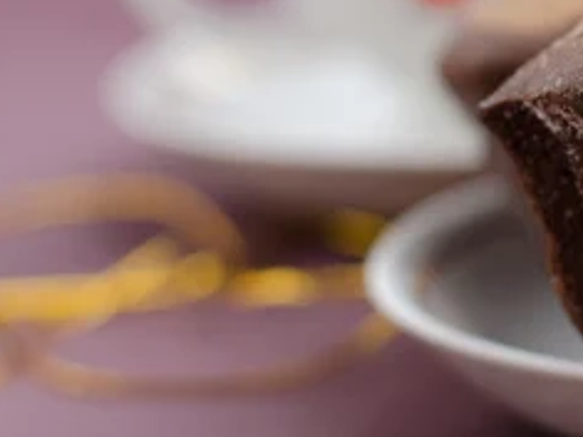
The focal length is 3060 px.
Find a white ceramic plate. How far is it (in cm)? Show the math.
Position in the image: (291, 117)
Endpoints: (102, 83), (480, 162)
Span in pixels = sqrt((480 - 102)^2 + (162 - 83)^2) = 386 px
Physical span ≈ 5.4 cm
Distance = focal length * physical span / span in pixels = 3060 * 5.4 / 386 = 42.8 cm
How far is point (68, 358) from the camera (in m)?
0.376
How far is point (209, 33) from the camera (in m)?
0.464
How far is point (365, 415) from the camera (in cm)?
35.5
